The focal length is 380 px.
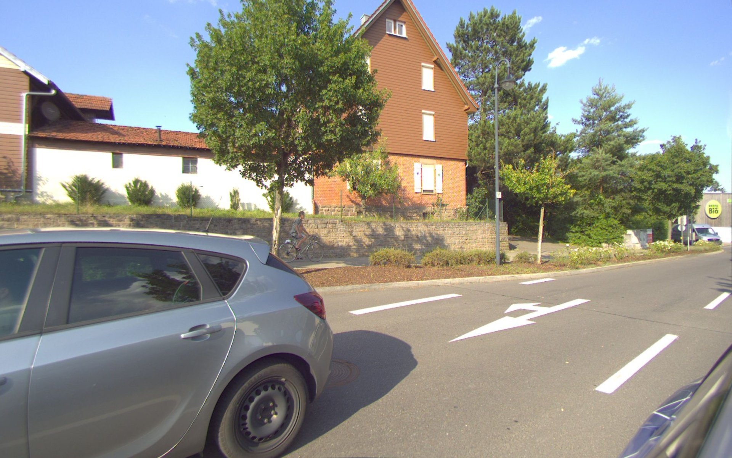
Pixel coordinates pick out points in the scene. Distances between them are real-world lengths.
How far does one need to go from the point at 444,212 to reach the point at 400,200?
16.2ft

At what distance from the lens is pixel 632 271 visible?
13.4 meters

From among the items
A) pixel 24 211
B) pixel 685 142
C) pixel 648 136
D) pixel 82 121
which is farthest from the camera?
pixel 648 136

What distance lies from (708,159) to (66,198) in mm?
33199

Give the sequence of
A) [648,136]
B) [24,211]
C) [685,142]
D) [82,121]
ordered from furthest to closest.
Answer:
[648,136] → [685,142] → [82,121] → [24,211]

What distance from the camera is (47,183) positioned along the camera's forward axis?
51.1ft

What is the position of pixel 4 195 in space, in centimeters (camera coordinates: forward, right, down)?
(1500, -1412, -110)

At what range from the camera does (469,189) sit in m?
27.6

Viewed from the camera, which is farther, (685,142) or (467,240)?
(685,142)

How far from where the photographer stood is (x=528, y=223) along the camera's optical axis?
108 feet

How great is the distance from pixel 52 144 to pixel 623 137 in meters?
31.4

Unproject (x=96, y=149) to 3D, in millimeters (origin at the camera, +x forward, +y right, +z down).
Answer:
(16318, -11408, -3118)

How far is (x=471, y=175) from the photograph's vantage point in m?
29.1

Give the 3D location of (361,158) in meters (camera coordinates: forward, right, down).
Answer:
(18.76, 0.00, -3.12)

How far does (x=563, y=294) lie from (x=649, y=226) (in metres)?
30.6

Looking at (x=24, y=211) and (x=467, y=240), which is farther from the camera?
(x=467, y=240)

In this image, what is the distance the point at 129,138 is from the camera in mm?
16971

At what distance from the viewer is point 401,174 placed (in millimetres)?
21955

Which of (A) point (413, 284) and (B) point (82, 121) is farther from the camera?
(B) point (82, 121)

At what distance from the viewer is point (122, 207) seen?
14967 mm

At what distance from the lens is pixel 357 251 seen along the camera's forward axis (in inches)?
682

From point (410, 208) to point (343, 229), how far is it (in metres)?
6.23

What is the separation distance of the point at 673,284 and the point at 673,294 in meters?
2.09
